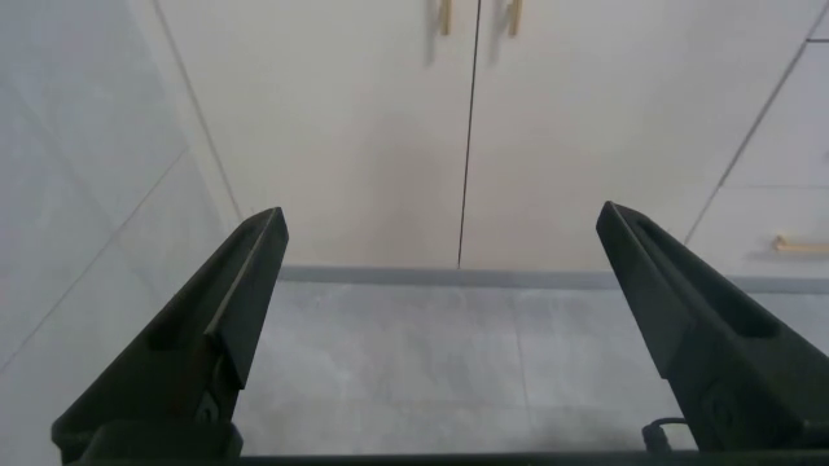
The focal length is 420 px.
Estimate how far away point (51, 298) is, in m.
0.421
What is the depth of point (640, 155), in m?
0.669
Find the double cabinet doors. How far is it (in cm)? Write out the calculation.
Position in the image: (389, 130)
Edges: (210, 135), (745, 135)
Apparent span = 745 - 210 = 535 px
Physical span ≈ 83.1 cm
Depth = focal length · physical span / apparent span = 420 · 83.1 / 535 = 65.2 cm
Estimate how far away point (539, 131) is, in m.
0.644
